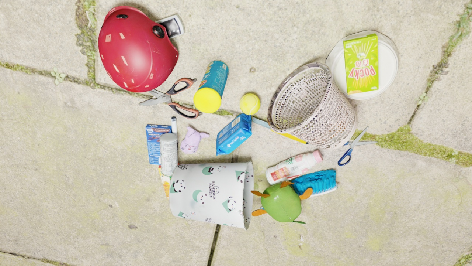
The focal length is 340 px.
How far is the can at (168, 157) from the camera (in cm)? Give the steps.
Edge pixels: (168, 133), (170, 176)
True span ≈ 14.7 cm
Apparent span = sqrt((170 - 168)^2 + (176 - 133)^2) = 43 px
Distance = focal length * true span / apparent span = 340 * 14.7 / 43 = 116.2 cm
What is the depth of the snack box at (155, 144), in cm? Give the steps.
Edge pixels: (159, 124), (156, 164)
True span ≈ 14.0 cm
Apparent span = sqrt((159 - 156)^2 + (164 - 124)^2) = 40 px
Distance = focal length * true span / apparent span = 340 * 14.0 / 40 = 119.0 cm
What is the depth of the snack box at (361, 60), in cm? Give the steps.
Edge pixels: (360, 37), (364, 92)
True span ≈ 15.0 cm
Apparent span = sqrt((364 - 360)^2 + (92 - 37)^2) = 55 px
Distance = focal length * true span / apparent span = 340 * 15.0 / 55 = 92.7 cm
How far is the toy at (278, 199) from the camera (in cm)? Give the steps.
Edge pixels: (250, 191), (312, 191)
True span ≈ 21.3 cm
Apparent span = 312 - 250 = 62 px
Distance = focal length * true span / apparent span = 340 * 21.3 / 62 = 116.8 cm
